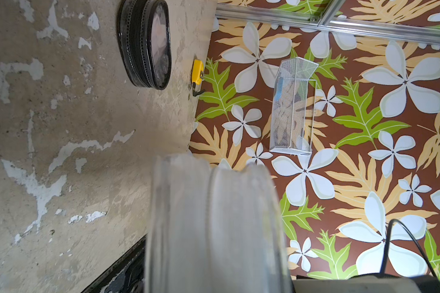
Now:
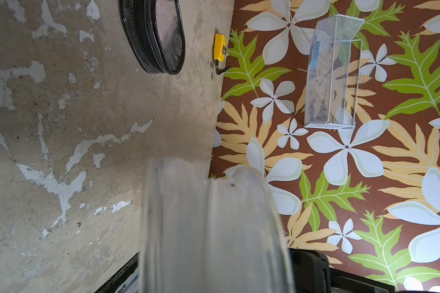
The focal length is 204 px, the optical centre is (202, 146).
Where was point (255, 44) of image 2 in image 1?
[228, 73]
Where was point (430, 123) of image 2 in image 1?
[369, 154]
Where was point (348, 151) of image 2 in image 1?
[306, 175]
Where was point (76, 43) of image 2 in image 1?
[75, 48]
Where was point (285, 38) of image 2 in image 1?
[254, 71]
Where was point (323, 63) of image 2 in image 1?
[286, 96]
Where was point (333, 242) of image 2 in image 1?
[294, 260]
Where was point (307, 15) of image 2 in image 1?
[272, 54]
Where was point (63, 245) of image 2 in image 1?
[33, 254]
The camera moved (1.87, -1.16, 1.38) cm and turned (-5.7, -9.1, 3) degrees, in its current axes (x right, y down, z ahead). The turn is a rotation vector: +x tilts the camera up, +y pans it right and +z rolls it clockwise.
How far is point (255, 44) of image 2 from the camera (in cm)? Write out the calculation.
Match in image 1: (228, 73)
Lens distortion: small, but non-square pixels can throw off triangulation
Depth by eye ≈ 72.2 cm
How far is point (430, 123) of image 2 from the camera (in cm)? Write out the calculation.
Match in image 1: (369, 154)
Lens distortion: small
With the camera's turn undone = (369, 154) rotated by (5.7, 9.1, -3) degrees = (432, 122)
Disparity in x = 432 - 430 = 2 px, too small to triangulate
Depth by eye ≈ 58.1 cm
